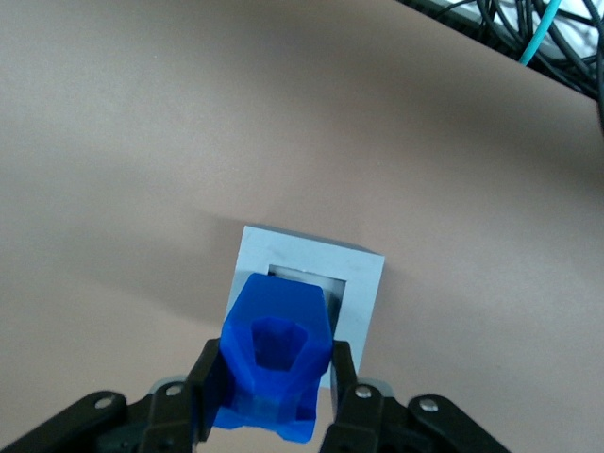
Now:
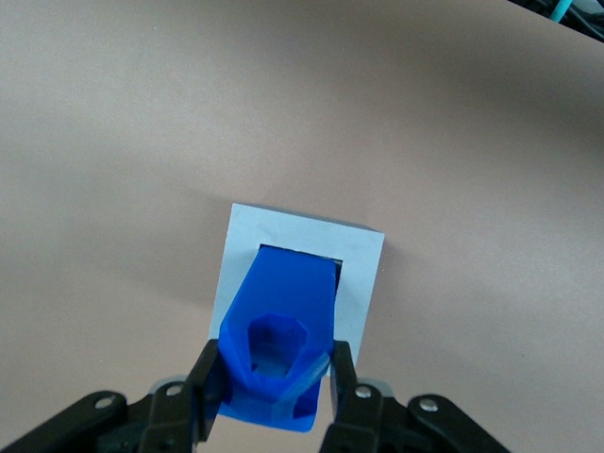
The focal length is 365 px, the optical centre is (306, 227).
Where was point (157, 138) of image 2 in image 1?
[155, 161]
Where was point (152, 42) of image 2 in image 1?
[152, 70]
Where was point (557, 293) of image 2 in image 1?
[528, 308]
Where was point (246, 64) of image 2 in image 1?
[244, 93]
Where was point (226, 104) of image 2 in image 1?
[223, 130]
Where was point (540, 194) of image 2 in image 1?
[513, 219]
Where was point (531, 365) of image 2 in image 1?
[506, 376]
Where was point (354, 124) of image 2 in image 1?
[345, 152]
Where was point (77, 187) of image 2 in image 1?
[73, 208]
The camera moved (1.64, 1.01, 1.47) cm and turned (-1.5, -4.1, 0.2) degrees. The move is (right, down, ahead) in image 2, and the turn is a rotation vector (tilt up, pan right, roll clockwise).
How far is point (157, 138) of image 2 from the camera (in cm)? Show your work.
Match in image 1: (155, 161)
Lens distortion: small
With the camera's turn undone = (155, 161) rotated by (1.5, 4.1, -0.2) degrees = (184, 153)
Disparity in x = 184 - 157 = 27 px
Pixels from centre = 184 - 306 = -122 px
Depth = (focal length · move right - pixels from centre · move ahead) / disparity = (365 · 1.64 - (-122) · 1.47) / 27 = (598.6 - (-179.34)) / 27 = 777.94 / 27 = 28.8 cm
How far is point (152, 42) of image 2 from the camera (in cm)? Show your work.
Match in image 1: (152, 70)
Lens distortion: small
With the camera's turn undone = (152, 70) rotated by (1.5, 4.1, -0.2) degrees = (180, 63)
Disparity in x = 180 - 152 = 28 px
Pixels from centre = 180 - 306 = -126 px
Depth = (focal length · move right - pixels from centre · move ahead) / disparity = (365 · 1.64 - (-126) · 1.47) / 28 = (598.6 - (-185.22)) / 28 = 783.82 / 28 = 28.0 cm
